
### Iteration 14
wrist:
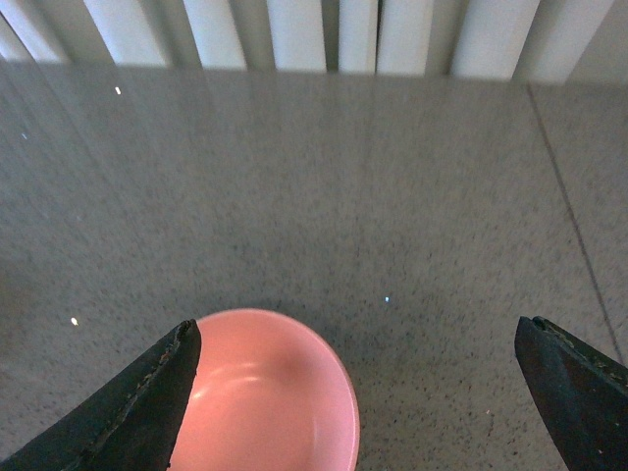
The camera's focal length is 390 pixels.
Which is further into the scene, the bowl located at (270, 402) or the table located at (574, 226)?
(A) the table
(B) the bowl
A
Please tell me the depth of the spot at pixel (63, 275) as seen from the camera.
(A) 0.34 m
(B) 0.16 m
A

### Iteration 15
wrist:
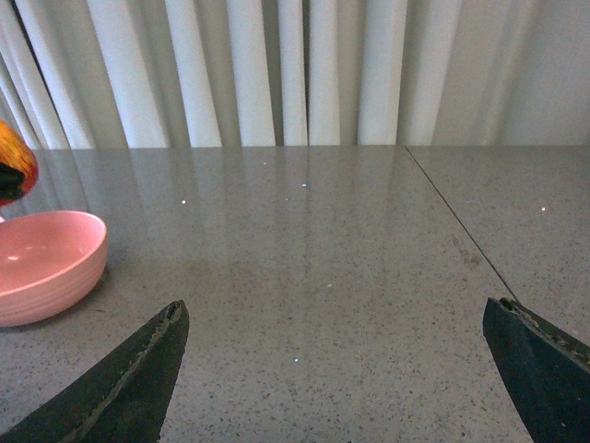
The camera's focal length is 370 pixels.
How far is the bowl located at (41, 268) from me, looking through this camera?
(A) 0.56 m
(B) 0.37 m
B

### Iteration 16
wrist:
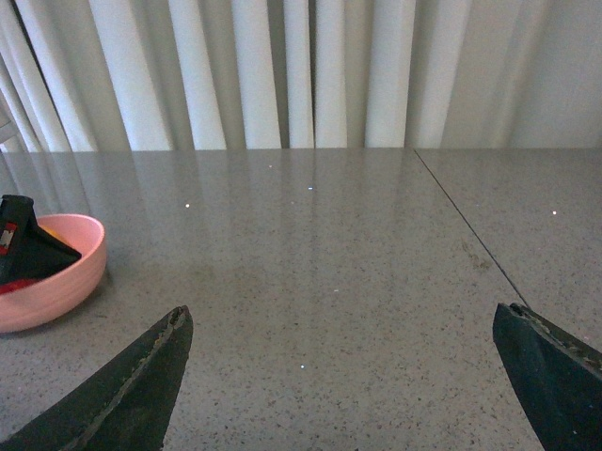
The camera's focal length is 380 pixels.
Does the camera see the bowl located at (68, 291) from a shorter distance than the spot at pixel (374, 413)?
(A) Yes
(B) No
B
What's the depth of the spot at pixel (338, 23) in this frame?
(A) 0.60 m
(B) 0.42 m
A
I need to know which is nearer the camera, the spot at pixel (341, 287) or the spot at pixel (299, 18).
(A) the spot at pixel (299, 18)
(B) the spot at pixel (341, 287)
B

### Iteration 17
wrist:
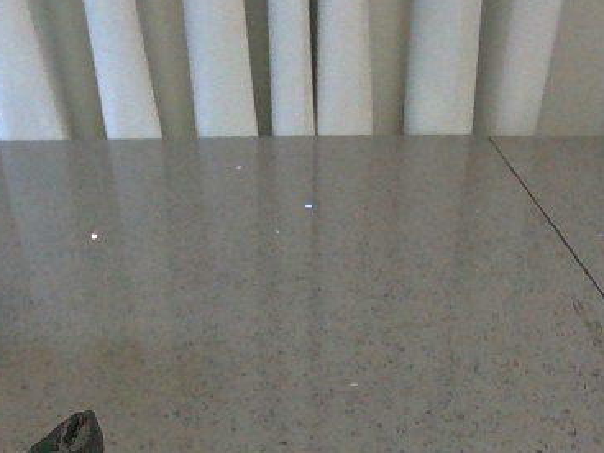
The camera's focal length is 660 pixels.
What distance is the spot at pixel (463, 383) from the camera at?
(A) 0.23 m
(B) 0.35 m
B

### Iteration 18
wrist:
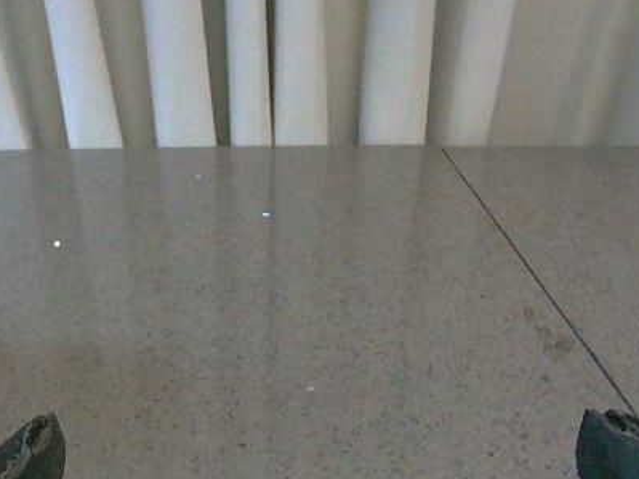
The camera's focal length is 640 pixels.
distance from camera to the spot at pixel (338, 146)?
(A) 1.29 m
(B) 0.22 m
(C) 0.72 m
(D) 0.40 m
C
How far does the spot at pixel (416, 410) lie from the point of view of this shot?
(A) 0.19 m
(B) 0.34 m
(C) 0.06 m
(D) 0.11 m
B
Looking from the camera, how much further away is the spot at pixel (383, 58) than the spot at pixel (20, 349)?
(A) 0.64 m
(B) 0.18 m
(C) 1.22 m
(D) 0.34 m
D
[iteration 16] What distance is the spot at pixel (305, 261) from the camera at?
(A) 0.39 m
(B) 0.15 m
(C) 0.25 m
A
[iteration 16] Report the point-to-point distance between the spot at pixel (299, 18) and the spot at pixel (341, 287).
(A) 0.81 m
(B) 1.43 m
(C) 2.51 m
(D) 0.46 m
D
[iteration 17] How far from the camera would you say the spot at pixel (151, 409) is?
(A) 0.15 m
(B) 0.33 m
B
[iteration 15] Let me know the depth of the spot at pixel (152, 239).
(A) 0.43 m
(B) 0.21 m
A
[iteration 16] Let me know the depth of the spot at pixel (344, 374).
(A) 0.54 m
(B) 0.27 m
B
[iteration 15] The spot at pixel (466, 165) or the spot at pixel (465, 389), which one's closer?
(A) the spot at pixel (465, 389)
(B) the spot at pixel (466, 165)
A
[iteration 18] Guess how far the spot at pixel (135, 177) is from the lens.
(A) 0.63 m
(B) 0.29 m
A
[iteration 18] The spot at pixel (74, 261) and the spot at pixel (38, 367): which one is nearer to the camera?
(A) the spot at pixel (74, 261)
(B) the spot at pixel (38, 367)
B
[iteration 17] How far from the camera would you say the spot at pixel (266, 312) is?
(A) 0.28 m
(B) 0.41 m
B
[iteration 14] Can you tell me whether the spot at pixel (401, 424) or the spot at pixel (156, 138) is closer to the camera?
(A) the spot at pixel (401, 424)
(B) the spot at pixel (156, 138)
A
